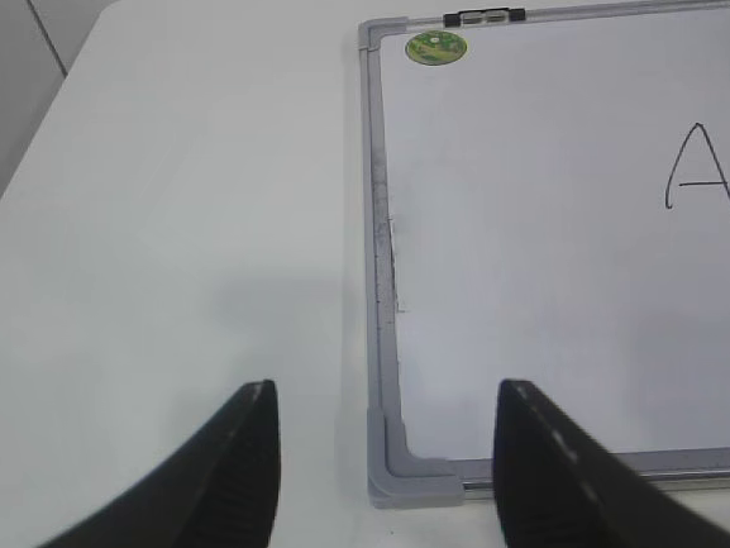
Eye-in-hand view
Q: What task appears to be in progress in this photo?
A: The task appears to involve writing on or erasing the whiteboard.
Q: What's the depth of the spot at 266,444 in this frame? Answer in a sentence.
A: From where the picture was taken, the spot at 266,444 is about 10.9 cm away.
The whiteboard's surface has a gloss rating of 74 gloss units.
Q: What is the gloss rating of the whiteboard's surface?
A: The whiteboard's surface has a gloss rating of 74 gloss units.
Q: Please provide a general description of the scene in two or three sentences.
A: A whiteboard with a grey frame lies on a plain white surface, with a dark handwritten mark and a small green item on it. Two dark, blurred gripper fingers extend into view from the bottom of the image.
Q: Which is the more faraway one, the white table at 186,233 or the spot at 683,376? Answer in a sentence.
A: From the camera's viewpoint, the farther of the white table at 186,233 and the spot at 683,376 is the white table at 186,233.
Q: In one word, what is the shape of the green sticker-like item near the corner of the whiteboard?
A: Oval
